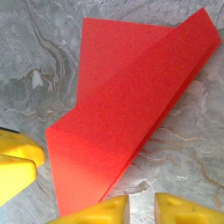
Judging by the wrist camera, the tool tip reaches alignment with the paper at pixel (123, 104) by moving up.
The approach-axis offset between the TCP and the paper at pixel (123, 104) is 33 mm.
